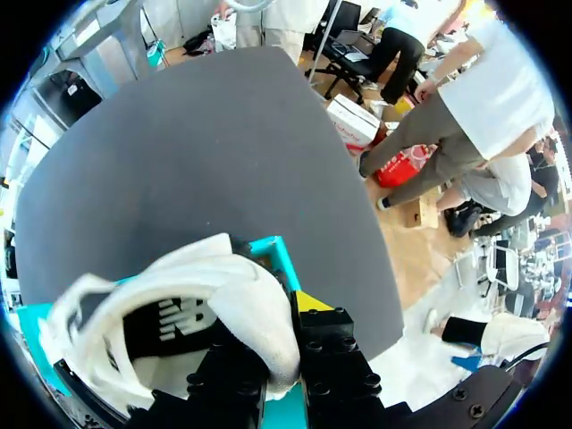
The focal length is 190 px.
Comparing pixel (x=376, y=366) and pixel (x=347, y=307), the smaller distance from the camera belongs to pixel (x=347, y=307).
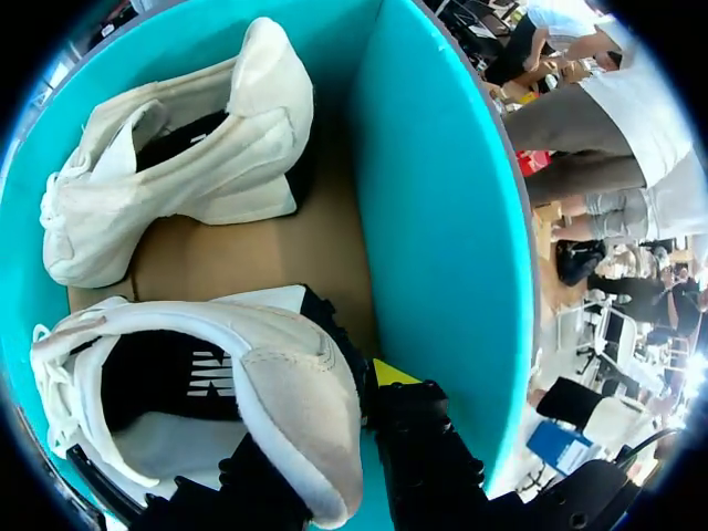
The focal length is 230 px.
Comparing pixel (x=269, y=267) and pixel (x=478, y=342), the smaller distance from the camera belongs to pixel (x=478, y=342).
